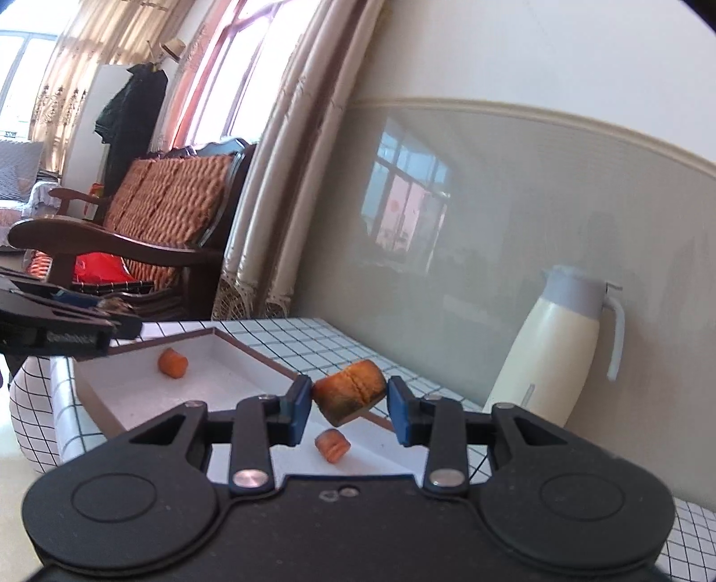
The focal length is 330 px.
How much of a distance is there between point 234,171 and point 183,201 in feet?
0.897

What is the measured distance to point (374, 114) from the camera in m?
0.733

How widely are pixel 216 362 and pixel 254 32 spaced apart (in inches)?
77.06

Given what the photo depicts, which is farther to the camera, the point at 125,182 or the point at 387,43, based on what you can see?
the point at 125,182

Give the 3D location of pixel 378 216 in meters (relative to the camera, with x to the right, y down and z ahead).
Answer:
(0.064, -0.195, 0.719)

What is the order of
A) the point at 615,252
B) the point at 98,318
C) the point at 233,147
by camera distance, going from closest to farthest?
the point at 98,318, the point at 615,252, the point at 233,147

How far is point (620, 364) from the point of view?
409mm

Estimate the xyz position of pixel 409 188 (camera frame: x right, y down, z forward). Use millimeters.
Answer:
(127, -246, 672)

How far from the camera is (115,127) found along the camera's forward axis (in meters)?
1.629

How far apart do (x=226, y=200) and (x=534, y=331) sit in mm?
808

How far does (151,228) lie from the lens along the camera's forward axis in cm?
107.8

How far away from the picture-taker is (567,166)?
1.535 feet

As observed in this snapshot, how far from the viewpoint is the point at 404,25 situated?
26.96 inches

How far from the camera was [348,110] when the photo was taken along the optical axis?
0.783m

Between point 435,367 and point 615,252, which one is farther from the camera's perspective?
point 435,367

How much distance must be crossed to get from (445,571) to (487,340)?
0.581 meters

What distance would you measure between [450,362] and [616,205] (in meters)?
0.429

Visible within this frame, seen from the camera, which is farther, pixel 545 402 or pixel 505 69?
pixel 505 69

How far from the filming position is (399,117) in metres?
0.690

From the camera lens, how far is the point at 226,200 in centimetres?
84.8

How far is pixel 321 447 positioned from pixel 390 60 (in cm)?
90.1

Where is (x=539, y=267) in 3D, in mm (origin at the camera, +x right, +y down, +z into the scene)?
(329, -63, 509)

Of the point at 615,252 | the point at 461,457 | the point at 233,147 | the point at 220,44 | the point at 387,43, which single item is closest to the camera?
the point at 461,457
